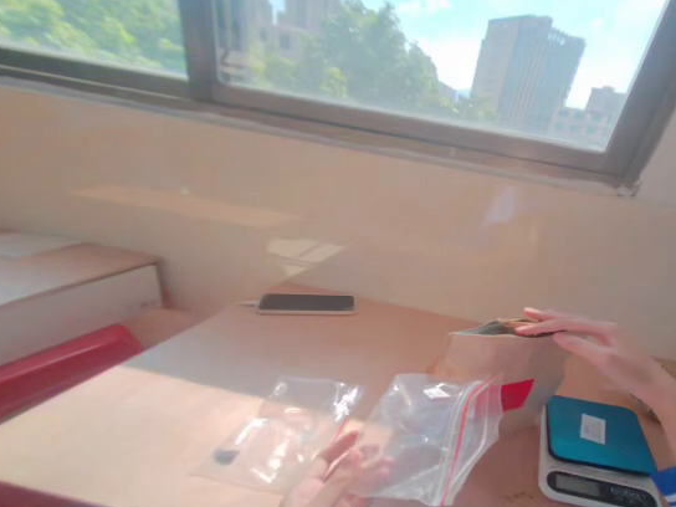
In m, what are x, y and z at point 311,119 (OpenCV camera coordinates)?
(-0.030, -0.291, 0.737)

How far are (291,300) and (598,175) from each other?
0.613m

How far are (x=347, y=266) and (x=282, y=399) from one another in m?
0.496

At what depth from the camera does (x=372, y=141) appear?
27.31 inches

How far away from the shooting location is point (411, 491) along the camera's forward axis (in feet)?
0.833

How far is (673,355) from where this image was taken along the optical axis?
57.5 cm

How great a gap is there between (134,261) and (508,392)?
2.773 feet

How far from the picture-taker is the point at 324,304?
0.796m

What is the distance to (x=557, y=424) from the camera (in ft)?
1.379

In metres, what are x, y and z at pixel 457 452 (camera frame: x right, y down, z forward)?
(0.081, 0.191, 0.262)

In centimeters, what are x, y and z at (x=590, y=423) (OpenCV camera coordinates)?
(31.0, 29.0, 41.3)

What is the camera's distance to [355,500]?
0.291 metres

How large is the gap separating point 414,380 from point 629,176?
0.522 m

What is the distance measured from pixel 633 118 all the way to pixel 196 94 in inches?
27.96

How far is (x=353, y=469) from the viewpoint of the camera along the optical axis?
28.3cm

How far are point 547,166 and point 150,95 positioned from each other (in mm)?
684

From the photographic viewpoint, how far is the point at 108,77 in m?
0.887

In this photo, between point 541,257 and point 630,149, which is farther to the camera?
point 541,257

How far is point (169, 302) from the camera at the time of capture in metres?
1.096
